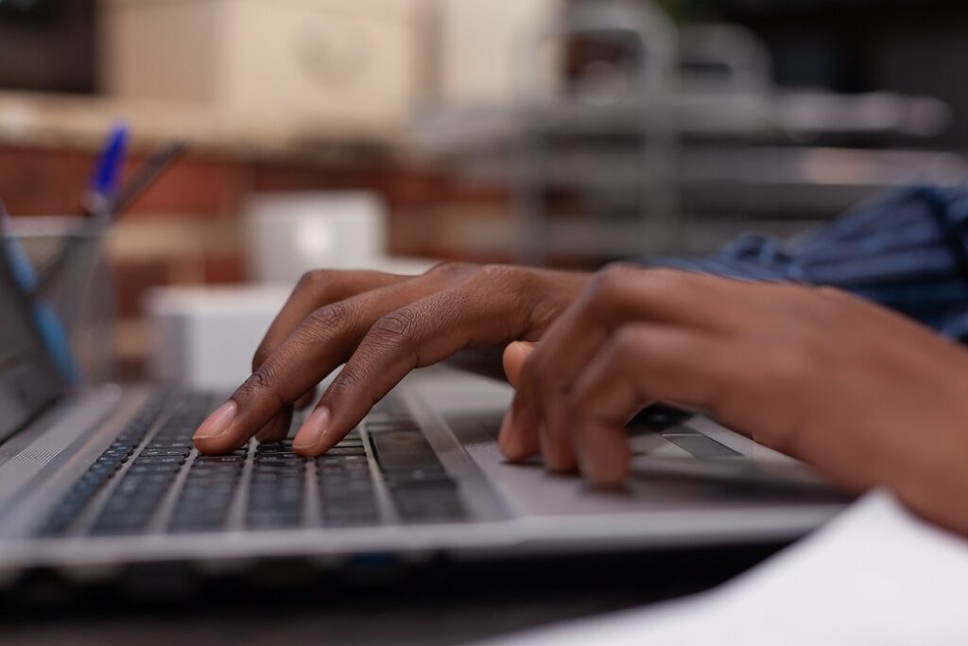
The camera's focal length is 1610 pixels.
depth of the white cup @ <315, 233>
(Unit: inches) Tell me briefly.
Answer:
Looking through the camera, the white cup @ <315, 233> is about 35.7 inches away.
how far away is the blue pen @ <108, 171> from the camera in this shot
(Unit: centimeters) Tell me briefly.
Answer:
Measured from the camera, the blue pen @ <108, 171> is 71.5 centimeters away.
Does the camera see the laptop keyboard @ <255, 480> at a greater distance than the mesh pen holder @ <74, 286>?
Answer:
No
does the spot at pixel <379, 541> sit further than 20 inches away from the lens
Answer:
No
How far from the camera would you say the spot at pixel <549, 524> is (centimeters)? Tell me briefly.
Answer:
From the lens, the spot at pixel <549, 524> is about 41.6 centimeters away.
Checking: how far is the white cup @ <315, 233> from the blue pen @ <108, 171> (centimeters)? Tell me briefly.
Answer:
distance from the white cup @ <315, 233> to the blue pen @ <108, 171> is roughly 20.6 centimeters
